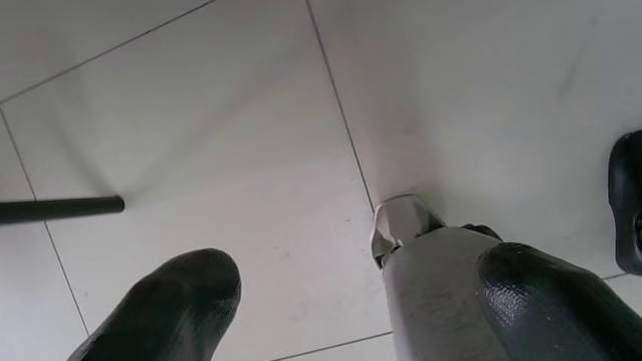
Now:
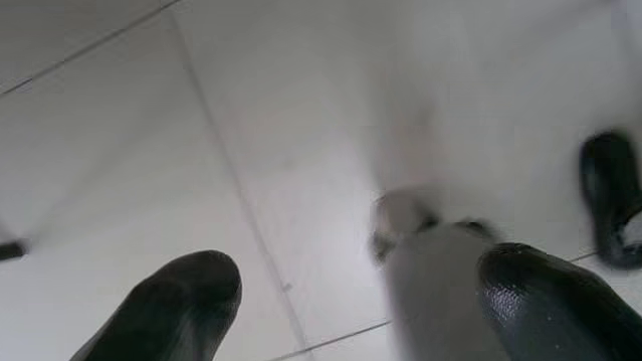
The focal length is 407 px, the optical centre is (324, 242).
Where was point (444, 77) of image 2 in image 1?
[594, 60]
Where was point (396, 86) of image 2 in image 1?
[538, 70]
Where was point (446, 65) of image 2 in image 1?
[598, 47]
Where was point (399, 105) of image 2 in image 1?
[540, 89]
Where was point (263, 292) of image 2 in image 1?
[382, 272]
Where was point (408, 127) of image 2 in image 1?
[548, 112]
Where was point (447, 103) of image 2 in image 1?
[595, 87]
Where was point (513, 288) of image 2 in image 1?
on the gripper
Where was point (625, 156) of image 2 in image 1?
out of view
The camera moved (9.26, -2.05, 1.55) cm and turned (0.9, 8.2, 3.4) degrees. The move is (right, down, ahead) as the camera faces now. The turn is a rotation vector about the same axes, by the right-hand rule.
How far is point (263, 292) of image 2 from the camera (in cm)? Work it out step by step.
In image 1: (382, 272)
Lens distortion: small
Without the rotation = (382, 272) rotated by (-0.9, -8.2, -3.4) degrees = (325, 276)
Parallax in x = 325 - 263 = 62 px
Pixels from centre = 325 - 324 = 1 px
Depth = (focal length * move right - pixels from centre * move ahead) / parallax = (407 * 9.26 - 1 * 1.55) / 62 = (3768.82 - 1.55) / 62 = 3767.27 / 62 = 60.8 cm
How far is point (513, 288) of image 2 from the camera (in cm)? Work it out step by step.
In image 1: it moves with the camera, so can't triangulate
Estimated depth ~ 8.6 cm
